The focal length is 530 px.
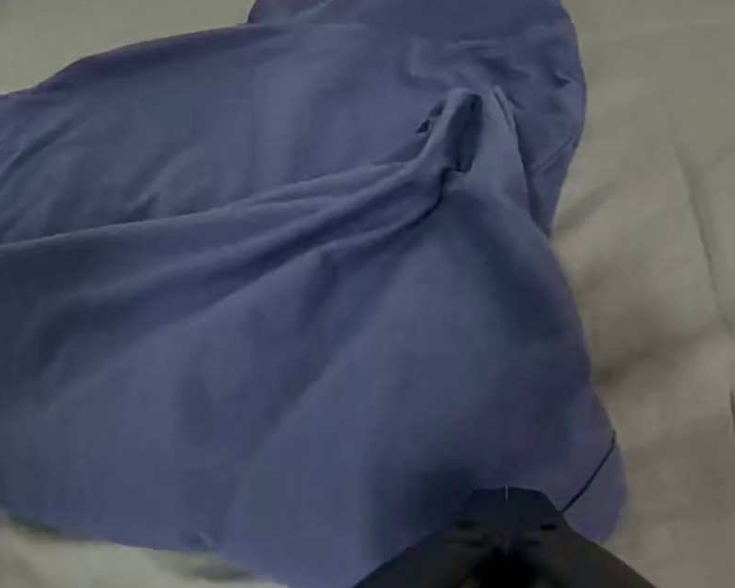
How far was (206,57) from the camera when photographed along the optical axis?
309 mm

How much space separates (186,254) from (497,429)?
0.149 m

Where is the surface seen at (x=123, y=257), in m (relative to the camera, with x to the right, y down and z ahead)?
(-0.112, -0.015, 0.229)

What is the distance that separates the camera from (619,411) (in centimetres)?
14.7

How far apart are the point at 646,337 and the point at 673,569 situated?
76 millimetres

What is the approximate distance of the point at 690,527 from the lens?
12.2 cm

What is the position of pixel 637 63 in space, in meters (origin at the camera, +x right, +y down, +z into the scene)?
(0.131, -0.117, 0.224)

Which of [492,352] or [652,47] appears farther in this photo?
[652,47]

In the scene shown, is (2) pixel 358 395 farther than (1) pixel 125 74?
No

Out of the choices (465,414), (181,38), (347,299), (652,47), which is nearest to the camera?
(465,414)

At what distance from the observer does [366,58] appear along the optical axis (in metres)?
0.261

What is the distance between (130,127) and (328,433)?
0.762 ft

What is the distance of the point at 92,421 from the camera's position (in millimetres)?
208

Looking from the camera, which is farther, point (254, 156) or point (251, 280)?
point (254, 156)

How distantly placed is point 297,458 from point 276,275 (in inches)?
2.70

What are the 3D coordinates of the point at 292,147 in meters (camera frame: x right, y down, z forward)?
(-0.037, -0.067, 0.244)

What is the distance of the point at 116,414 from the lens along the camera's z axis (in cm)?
20.5

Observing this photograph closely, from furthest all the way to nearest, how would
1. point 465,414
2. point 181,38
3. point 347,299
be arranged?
1. point 181,38
2. point 347,299
3. point 465,414

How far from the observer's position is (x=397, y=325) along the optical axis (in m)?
0.179

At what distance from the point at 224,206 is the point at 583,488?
0.181m

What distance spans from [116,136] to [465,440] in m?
0.271

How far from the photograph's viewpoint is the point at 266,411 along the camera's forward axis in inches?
7.34

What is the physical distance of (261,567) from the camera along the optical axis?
0.530 ft
